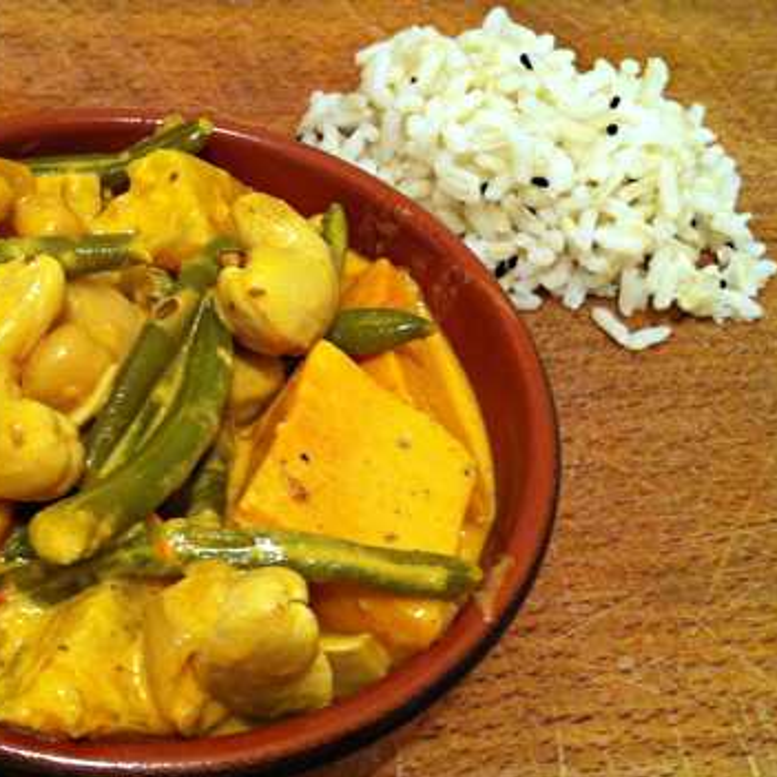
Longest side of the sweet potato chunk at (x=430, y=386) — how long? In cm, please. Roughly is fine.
Somewhere around 4 cm.
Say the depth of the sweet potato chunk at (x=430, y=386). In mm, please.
I'd estimate 271 mm.
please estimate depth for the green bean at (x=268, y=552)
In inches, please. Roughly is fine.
Maybe 9 in.
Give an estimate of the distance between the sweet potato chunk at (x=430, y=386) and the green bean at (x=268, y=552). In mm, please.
Approximately 53 mm.
